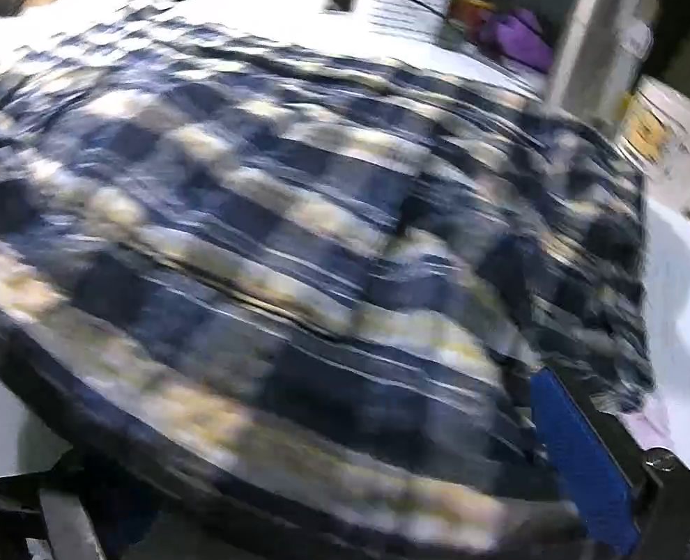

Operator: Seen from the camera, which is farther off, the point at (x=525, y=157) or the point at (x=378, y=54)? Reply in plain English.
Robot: The point at (x=378, y=54) is further away.
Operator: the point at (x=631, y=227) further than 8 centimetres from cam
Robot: Yes
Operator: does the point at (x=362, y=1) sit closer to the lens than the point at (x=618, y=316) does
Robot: No
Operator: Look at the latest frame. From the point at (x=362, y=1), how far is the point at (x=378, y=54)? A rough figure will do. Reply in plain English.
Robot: Roughly 11 centimetres in a straight line.
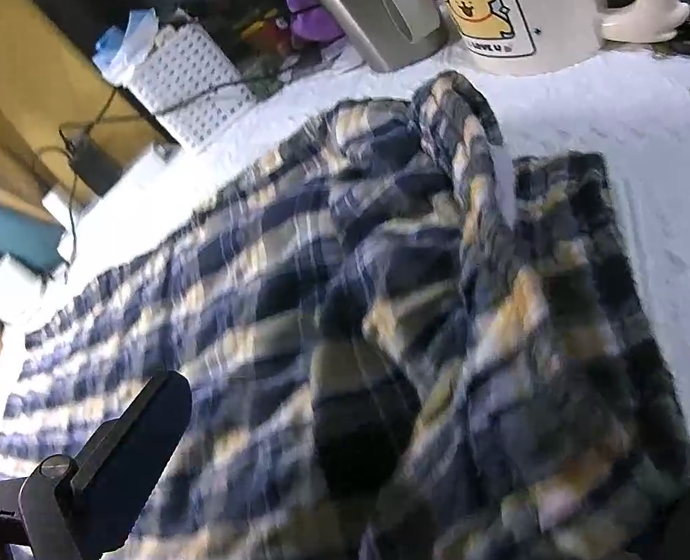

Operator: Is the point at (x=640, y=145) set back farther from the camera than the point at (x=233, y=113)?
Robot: No
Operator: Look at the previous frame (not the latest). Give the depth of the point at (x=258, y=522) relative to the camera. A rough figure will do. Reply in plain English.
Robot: 7 centimetres or so.
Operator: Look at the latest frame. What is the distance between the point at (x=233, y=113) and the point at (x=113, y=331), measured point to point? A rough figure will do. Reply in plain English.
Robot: It's about 26 centimetres.
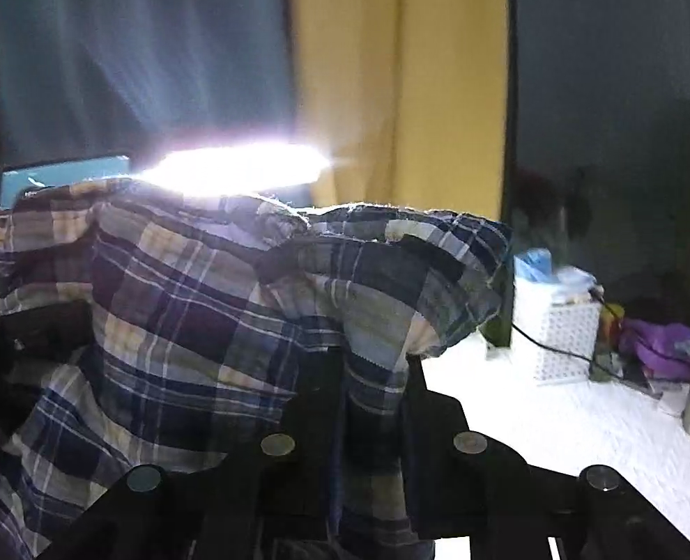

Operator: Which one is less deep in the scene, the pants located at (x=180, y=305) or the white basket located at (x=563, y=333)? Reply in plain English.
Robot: The pants is the nearer one.
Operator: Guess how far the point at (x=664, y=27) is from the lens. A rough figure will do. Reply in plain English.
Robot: It's about 44 centimetres away.
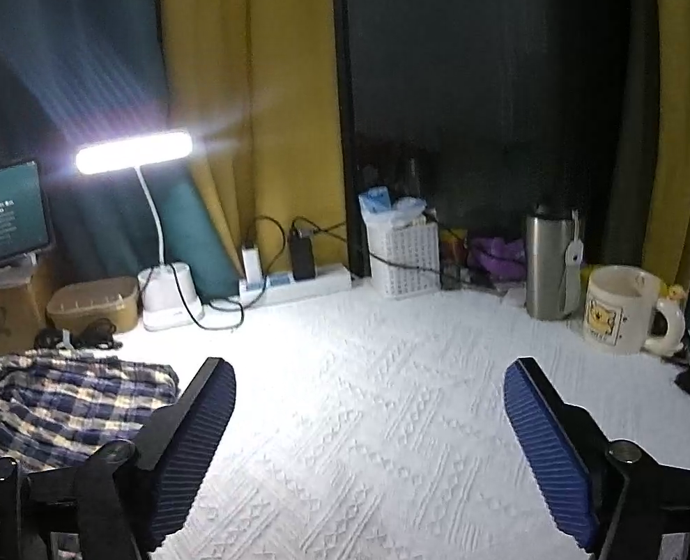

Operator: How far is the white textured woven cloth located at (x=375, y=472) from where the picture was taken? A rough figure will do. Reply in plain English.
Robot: 37 centimetres from the camera.
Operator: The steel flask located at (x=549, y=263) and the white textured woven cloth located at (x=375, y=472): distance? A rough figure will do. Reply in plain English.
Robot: roughly 35 centimetres
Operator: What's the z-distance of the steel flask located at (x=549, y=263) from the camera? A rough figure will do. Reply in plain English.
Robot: 52 centimetres, roughly.
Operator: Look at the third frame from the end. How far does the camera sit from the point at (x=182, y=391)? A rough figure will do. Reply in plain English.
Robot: I'd say 11 centimetres.
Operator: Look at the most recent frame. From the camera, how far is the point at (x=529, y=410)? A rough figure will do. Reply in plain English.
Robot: The depth is 10 centimetres.
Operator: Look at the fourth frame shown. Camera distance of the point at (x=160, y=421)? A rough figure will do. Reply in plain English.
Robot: Maybe 9 centimetres.
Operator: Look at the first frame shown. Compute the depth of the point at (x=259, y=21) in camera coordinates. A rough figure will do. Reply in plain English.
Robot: 39 centimetres, roughly.
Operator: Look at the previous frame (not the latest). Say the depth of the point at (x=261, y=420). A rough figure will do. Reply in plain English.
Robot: About 12 centimetres.
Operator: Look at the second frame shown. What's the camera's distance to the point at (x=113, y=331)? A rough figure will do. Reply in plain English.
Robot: 26 centimetres from the camera.
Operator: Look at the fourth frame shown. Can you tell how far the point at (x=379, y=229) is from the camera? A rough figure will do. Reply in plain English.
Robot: 65 centimetres, roughly.
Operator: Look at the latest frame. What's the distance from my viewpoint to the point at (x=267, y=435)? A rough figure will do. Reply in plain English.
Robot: Roughly 42 centimetres.
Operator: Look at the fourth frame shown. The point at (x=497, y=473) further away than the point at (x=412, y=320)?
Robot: No
